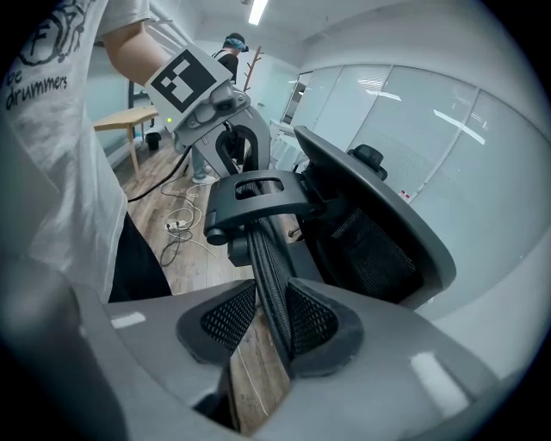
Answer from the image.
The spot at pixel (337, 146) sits 71.8 in from the camera.
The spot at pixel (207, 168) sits 68.3 in from the camera.
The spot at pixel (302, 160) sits 61.8 in from the camera.
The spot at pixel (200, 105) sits 4.9 in from the camera.
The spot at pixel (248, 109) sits 6.0 in from the camera.
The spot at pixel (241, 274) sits 40.0 in from the camera.
